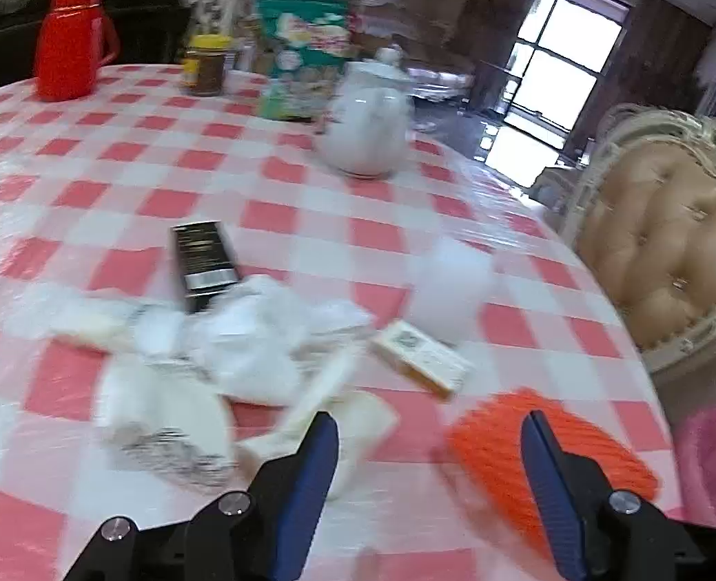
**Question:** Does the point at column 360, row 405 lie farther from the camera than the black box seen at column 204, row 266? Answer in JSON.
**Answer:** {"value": false}

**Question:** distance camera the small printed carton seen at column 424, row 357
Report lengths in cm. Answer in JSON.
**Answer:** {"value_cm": 29.4}

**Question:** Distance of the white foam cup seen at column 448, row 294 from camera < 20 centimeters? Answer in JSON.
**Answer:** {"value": false}

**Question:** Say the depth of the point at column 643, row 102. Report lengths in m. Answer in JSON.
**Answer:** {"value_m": 3.739}

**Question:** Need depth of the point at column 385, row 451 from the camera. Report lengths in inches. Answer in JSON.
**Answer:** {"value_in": 9.7}

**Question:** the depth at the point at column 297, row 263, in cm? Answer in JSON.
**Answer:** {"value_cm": 37.3}

